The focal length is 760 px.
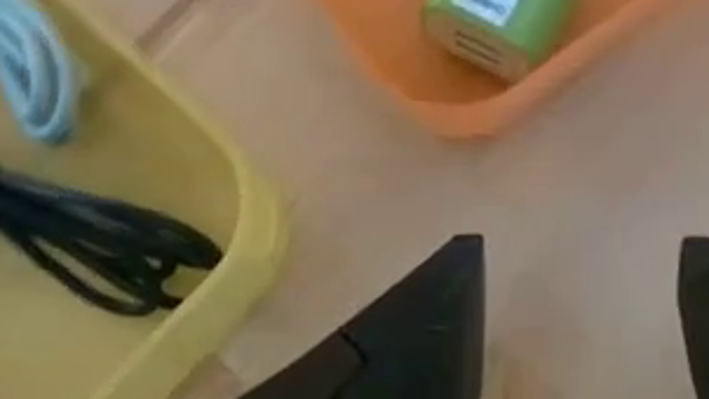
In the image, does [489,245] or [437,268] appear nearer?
[437,268]

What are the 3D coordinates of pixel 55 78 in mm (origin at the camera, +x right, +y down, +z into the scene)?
(-70, -29, 198)

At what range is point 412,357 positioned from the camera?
7.0 centimetres

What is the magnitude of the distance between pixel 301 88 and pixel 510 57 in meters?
0.060

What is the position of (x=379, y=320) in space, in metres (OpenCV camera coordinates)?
(0.003, 0.012, 0.080)

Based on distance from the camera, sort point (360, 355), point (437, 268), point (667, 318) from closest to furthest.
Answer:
point (360, 355) < point (437, 268) < point (667, 318)

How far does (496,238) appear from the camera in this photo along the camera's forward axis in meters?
0.195

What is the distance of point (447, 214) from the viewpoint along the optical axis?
0.651 ft

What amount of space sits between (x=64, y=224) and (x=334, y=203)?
62mm

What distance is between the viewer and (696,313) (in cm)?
9.3

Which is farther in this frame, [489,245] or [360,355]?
[489,245]

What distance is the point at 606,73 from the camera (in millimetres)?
195

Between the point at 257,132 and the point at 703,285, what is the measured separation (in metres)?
0.142

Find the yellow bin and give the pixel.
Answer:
(205,320)

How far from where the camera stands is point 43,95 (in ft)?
0.647

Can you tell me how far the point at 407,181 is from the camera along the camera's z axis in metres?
0.201

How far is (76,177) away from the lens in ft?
0.703

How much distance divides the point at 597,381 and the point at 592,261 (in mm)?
30
